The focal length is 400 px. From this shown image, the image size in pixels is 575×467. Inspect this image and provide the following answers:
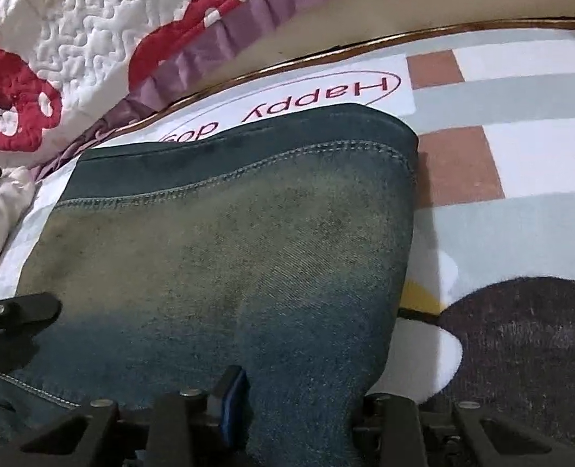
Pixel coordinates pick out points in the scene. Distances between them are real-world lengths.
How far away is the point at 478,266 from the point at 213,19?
37.2 cm

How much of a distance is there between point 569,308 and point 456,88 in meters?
0.20

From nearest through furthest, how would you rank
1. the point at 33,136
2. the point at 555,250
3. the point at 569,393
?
the point at 569,393
the point at 555,250
the point at 33,136

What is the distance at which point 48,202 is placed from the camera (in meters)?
0.50

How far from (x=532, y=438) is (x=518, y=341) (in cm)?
10.8

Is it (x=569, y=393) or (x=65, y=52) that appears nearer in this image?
(x=569, y=393)

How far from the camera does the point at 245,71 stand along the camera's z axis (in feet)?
1.48

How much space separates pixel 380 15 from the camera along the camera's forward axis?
37.0 cm

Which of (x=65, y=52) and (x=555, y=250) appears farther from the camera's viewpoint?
(x=65, y=52)

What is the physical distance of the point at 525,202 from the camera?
20.3cm

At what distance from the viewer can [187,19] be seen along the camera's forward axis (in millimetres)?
400

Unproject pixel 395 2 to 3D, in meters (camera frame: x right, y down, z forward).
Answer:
(0.108, -0.239, 0.354)

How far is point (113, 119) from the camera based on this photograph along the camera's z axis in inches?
20.75

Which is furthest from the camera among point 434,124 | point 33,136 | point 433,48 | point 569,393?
point 33,136

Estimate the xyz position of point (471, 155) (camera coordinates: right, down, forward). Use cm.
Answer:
(11.9, -5.4, 24.2)

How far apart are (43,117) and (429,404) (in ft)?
2.06

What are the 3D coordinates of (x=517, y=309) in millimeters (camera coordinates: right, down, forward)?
(110, 33, 168)

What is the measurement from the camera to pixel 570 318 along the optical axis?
0.501 ft

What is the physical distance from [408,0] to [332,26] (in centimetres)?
8.7

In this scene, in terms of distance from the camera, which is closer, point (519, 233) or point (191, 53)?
point (519, 233)

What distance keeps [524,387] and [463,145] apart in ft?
0.54

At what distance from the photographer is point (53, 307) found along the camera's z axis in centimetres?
21.7

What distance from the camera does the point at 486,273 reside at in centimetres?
18.7
